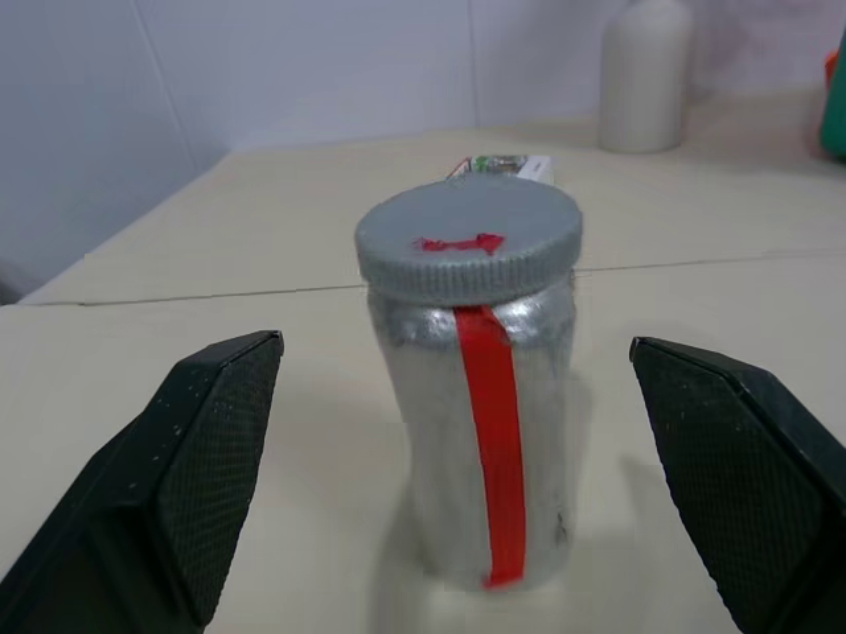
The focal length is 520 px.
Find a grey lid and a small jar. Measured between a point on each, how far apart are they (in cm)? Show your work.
Grey lid: at (415, 260), depth ≈ 10.3 cm
Small jar: at (468, 258), depth ≈ 10.1 cm
Difference across the image ≈ 1.0 cm
Depth difference = 10.3 − 10.1 = 0.2 cm
Distance = √(difference across the image² + depth difference²) = √(1.0² + 0.2²) = 1.0 cm
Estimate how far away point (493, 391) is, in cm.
11.0
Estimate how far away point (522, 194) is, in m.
0.129
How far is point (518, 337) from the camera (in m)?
0.106
